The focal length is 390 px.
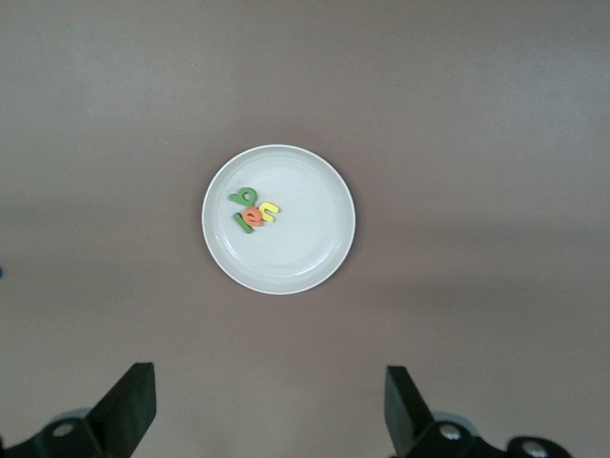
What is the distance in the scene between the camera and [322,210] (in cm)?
52.3

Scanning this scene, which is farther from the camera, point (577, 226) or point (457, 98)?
point (577, 226)

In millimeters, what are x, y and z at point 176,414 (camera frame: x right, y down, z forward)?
(-201, 292, 607)

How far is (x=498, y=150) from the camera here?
1.654 feet

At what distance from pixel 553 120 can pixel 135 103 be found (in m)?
0.533

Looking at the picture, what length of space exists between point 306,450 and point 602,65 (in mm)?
670

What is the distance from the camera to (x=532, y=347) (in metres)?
0.563

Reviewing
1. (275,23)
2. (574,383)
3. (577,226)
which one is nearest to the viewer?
(275,23)

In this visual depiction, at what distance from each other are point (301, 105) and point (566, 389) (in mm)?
559

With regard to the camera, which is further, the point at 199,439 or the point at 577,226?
the point at 199,439

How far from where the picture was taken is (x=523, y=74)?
0.483m

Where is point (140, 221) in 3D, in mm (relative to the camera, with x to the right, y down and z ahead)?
(-227, -11, 537)

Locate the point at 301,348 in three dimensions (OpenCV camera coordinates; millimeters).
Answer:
(-5, 175, 573)

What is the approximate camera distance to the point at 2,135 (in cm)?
51.4

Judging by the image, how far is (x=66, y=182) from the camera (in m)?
0.527

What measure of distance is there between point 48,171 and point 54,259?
12.6 centimetres

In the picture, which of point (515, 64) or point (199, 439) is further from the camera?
point (199, 439)

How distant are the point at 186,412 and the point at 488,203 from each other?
543 mm

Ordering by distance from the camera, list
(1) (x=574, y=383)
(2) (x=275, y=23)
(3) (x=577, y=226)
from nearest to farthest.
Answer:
(2) (x=275, y=23)
(3) (x=577, y=226)
(1) (x=574, y=383)

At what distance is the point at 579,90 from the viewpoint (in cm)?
48.6

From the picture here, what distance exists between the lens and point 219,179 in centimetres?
50.1

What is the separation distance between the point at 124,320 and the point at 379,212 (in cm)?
40.2

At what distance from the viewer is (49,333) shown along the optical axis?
1.905 feet
